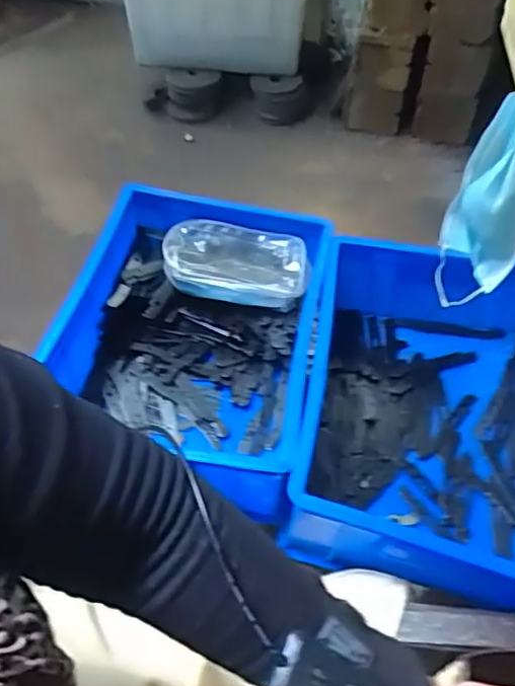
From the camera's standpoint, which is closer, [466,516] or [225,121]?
[466,516]

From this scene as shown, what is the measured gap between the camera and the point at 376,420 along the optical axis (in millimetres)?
753

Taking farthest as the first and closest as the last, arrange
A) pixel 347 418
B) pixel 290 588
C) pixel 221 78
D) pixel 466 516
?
1. pixel 221 78
2. pixel 347 418
3. pixel 466 516
4. pixel 290 588

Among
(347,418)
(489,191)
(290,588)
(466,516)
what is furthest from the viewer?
(347,418)

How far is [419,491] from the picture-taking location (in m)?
0.70

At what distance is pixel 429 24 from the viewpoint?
1.97 meters

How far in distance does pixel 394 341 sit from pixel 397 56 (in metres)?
1.38

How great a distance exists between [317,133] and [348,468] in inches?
65.75

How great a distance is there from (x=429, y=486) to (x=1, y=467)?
0.56 metres

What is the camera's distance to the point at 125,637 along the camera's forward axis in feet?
1.51

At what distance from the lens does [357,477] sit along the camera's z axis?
0.70 metres

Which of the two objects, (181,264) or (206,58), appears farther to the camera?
(206,58)

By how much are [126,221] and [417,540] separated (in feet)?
1.78

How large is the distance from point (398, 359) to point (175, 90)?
1.69m

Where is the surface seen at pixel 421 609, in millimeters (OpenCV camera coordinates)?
(159, 259, 579)

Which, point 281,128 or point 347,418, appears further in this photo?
point 281,128

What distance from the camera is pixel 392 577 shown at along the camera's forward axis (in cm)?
60.3

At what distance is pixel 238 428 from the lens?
0.74m

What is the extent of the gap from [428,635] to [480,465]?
230mm

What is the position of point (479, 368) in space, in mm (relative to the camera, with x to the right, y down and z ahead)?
(302, 34, 804)

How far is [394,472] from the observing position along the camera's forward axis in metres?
0.71

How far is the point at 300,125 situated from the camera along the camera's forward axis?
6.999 ft

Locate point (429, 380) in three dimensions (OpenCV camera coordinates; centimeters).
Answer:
(23.2, 5.0, 79.4)
